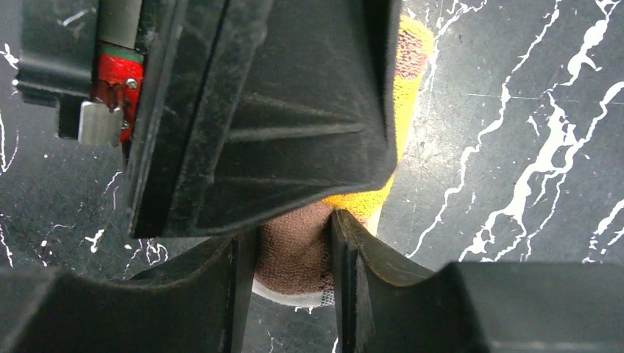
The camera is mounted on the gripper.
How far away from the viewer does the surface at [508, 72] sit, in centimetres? 16.6 cm
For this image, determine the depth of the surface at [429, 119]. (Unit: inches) 6.7 in
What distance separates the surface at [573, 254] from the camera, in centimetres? 18.3 cm
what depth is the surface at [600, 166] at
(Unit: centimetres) 17.4 cm
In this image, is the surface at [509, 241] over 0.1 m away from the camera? yep
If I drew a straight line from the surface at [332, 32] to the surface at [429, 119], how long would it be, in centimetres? 11.7 cm
